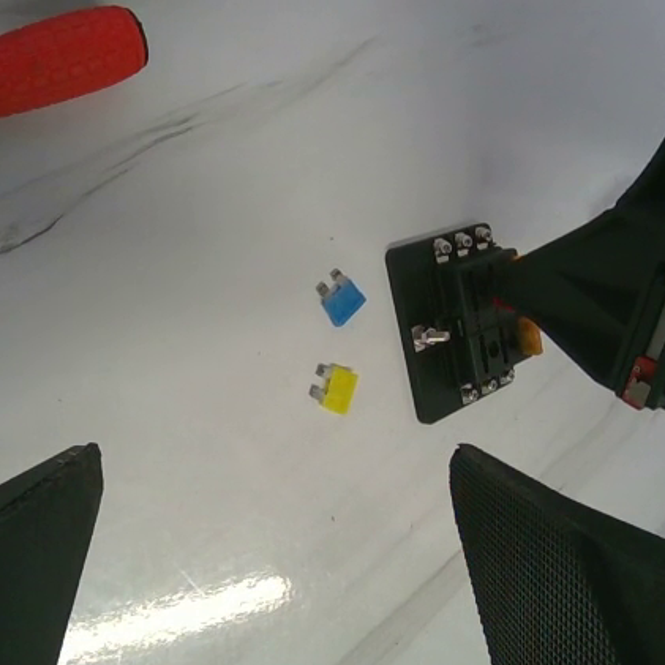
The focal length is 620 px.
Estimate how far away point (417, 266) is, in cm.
28.8
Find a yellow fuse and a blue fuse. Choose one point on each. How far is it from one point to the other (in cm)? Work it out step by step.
Yellow fuse: pixel (335, 392), depth ≈ 26.8 cm
Blue fuse: pixel (343, 297), depth ≈ 26.8 cm
Gap across the image ≈ 4.1 cm
Depth gap = 26.8 − 26.8 = 0.0 cm
Distance = √(gap across the image² + depth gap²) = √(4.1² + 0.0²) = 4.1 cm
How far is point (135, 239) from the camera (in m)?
0.218
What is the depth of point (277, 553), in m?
0.259
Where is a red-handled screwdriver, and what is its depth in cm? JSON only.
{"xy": [70, 56], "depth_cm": 18.3}
